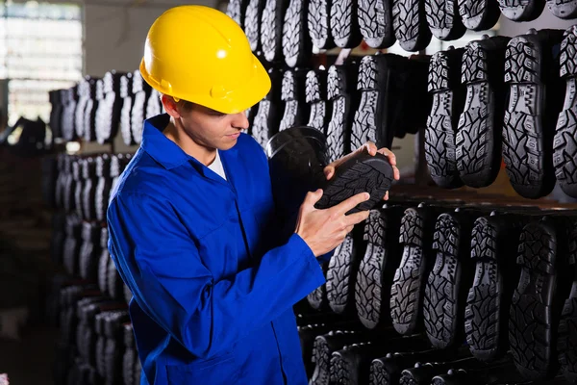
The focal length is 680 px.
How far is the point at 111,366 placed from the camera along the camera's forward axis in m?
3.87

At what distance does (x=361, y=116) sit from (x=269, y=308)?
0.94 metres

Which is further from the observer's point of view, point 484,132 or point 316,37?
point 316,37

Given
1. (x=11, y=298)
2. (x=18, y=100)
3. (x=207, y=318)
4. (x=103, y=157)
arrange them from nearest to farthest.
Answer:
(x=207, y=318) < (x=103, y=157) < (x=11, y=298) < (x=18, y=100)

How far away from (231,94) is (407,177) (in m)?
2.41

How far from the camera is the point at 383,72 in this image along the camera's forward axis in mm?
2152

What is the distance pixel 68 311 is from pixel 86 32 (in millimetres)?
6026

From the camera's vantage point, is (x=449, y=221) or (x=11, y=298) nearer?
(x=449, y=221)

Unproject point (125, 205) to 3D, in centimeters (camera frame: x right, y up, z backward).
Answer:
(-34, -3, -144)

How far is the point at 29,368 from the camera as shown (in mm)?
5059

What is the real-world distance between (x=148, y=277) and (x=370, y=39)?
1.23m

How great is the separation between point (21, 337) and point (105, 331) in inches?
93.8

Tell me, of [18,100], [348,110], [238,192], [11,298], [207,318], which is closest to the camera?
[207,318]

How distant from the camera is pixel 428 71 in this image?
215 cm

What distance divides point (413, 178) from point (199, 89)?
2483 mm

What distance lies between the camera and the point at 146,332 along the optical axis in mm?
1690

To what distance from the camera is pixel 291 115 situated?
8.46ft

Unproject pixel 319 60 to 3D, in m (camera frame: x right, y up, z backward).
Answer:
(0.17, 0.71, -3.66)

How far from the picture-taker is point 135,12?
9797 mm

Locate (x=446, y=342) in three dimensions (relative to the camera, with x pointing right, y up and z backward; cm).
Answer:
(46, -43, -197)

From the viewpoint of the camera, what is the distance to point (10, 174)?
671cm

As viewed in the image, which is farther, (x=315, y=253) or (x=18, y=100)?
(x=18, y=100)

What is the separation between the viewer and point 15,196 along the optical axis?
6742mm
